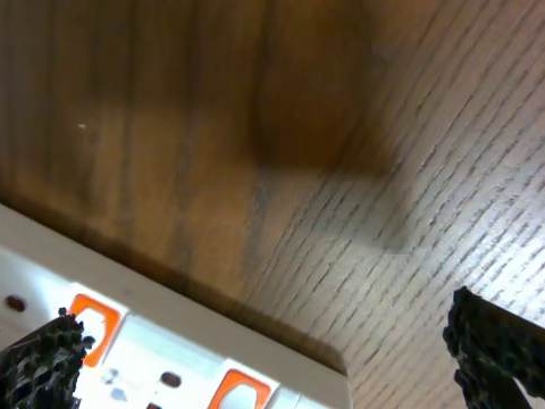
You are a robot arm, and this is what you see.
Q: I need to know: is the spot at (542, 272) over 50 mm from the camera? Reply YES or NO.
A: YES
Q: So how far away from us is the spot at (94, 26) in this picture?
A: Around 98 mm
Q: Which is farther away in this picture, the spot at (302, 281) or the spot at (512, 334)?
A: The spot at (302, 281)
Q: Estimate the distance from the camera to the spot at (409, 342).
A: Around 130 mm
Q: From the camera, how far is the spot at (219, 120)?
A: Around 105 mm
Q: What's the as-the-crow-flies distance from the spot at (453, 284) to the spot at (302, 281)?
A: Around 47 mm
Q: depth from camera for the spot at (453, 284)
A: Around 118 mm
